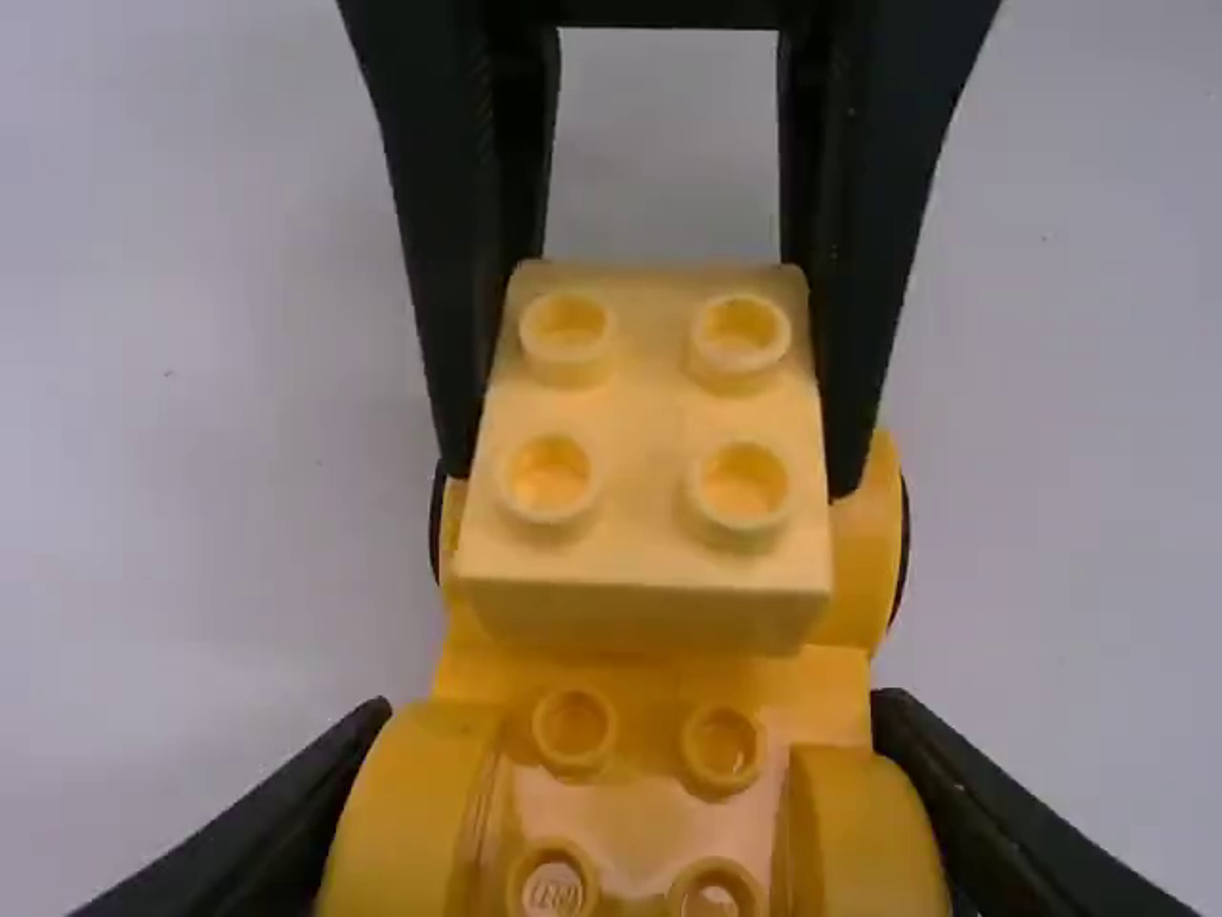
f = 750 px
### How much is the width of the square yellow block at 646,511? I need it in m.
0.033 metres

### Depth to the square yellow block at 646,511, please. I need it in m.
0.068 metres

